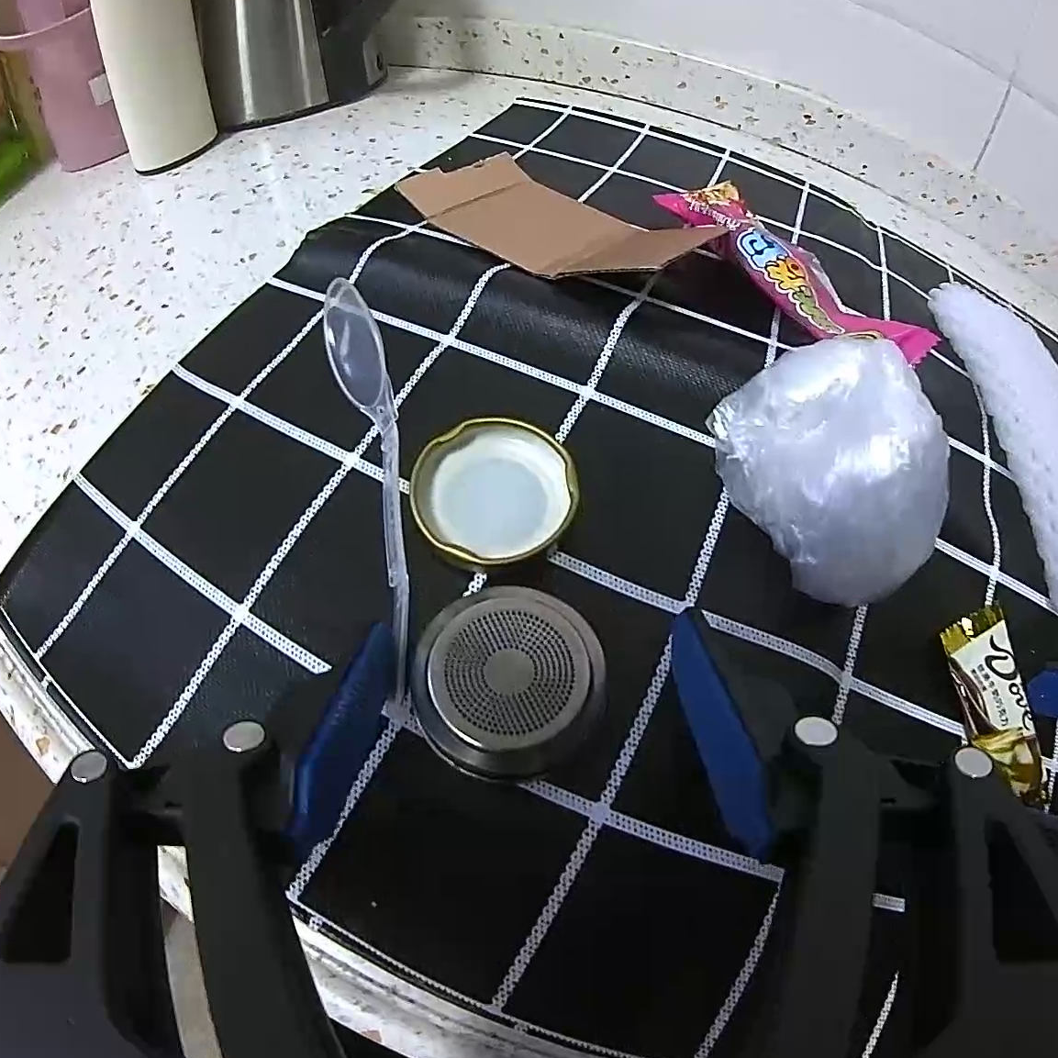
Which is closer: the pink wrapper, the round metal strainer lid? The round metal strainer lid is the nearer one.
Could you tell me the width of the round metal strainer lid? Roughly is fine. Close to 39 mm.
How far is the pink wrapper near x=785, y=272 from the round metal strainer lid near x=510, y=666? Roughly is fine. They're about 163 mm apart.
